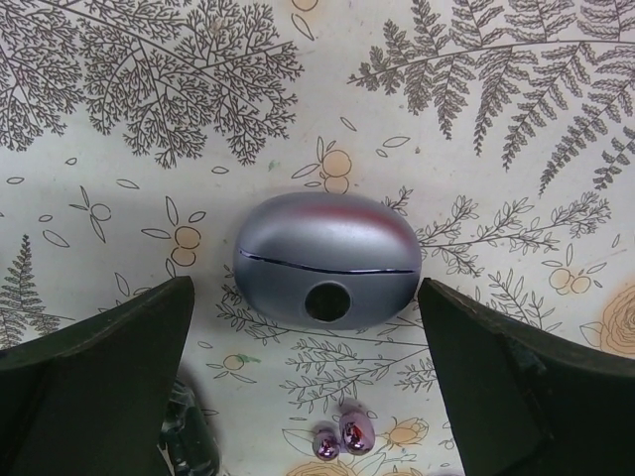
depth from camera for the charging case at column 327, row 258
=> around 0.120 m
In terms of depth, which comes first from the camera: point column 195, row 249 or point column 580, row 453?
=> point column 580, row 453
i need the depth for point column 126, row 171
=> around 0.135 m
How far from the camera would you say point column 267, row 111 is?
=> around 0.130 m
